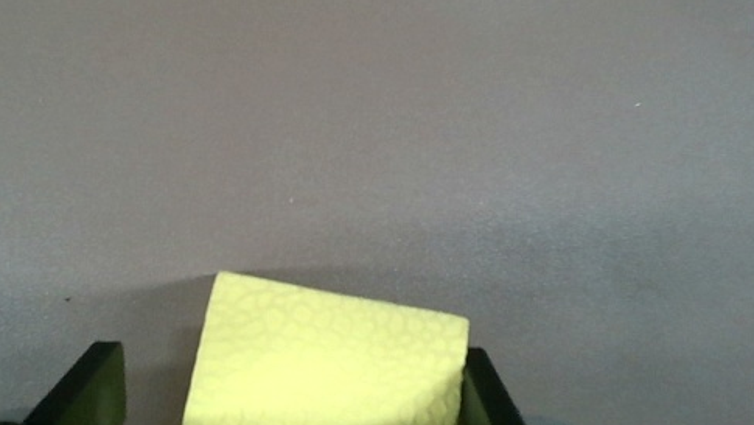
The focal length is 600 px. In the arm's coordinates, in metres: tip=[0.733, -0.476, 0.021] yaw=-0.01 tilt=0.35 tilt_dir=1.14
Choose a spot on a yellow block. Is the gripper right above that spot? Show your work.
Yellow block: pixel (322, 397)
Spot straight below the gripper: (288, 381)
Offset right in the picture ≈ 0.004 m
Offset up in the picture ≈ 0.002 m
Picture right, in the arm's axes = (cos(yaw), sin(yaw)) = (cos(-0.01), sin(-0.01)) = (1.000, -0.010)
Picture up, in the arm's axes = (-sin(yaw), cos(yaw)) = (0.010, 1.000)
Move = offset right * picture right + offset up * picture up = 0.004 * (1.000, -0.010) + 0.002 * (0.010, 1.000) = (0.004, 0.002) m
Goal = tip + move = (0.733, -0.476) + (0.004, 0.002) = (0.737, -0.474) m
Distance to move = sqrt(0.004^2 + 0.002^2) = 0.004 m
Lined up (within 0.02 m)? 0.004 < 0.02, so yes
